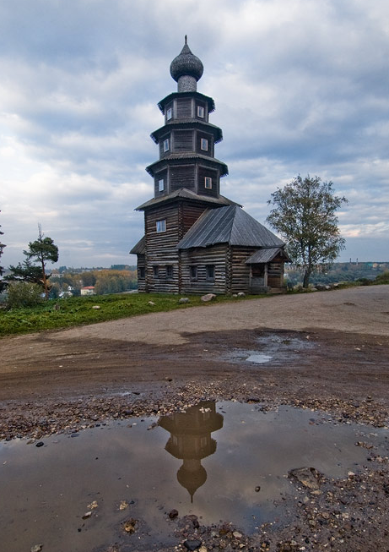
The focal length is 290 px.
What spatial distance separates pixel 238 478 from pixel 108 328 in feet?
33.2

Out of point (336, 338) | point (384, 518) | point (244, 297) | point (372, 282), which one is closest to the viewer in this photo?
point (384, 518)

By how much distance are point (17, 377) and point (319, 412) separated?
662 centimetres

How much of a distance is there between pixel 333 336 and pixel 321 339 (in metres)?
0.63

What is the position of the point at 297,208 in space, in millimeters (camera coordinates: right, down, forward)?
(12316, -8061, 35509)

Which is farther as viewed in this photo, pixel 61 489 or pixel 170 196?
pixel 170 196

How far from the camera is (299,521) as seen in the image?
2799 mm

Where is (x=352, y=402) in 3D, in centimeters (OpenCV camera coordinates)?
(283, 227, 527)

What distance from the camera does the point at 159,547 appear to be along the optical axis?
2554mm

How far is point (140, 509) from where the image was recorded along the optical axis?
2.97 m

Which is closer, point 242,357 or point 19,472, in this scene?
point 19,472

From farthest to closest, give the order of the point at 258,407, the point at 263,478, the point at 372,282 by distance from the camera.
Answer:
the point at 372,282 → the point at 258,407 → the point at 263,478

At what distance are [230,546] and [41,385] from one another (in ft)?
17.4

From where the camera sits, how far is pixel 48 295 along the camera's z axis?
105ft

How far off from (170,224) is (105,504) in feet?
89.8

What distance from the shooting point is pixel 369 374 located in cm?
660

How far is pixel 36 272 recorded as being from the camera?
95.7 feet

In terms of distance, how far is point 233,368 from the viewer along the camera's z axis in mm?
7110

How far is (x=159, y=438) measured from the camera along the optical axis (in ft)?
14.0

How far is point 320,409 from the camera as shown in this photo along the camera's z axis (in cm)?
504

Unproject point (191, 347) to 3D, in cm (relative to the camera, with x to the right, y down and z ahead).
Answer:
(-8, 223, 917)

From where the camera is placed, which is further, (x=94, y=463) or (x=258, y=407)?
(x=258, y=407)

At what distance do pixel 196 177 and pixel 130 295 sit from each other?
44.3ft
